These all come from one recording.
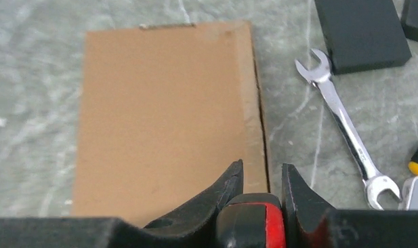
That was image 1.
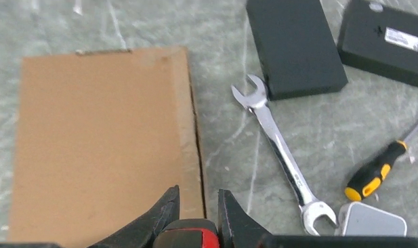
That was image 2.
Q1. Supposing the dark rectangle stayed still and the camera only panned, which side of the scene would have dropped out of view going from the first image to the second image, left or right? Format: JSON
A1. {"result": "left"}

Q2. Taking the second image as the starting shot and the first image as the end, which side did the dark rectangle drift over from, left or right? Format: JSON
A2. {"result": "left"}

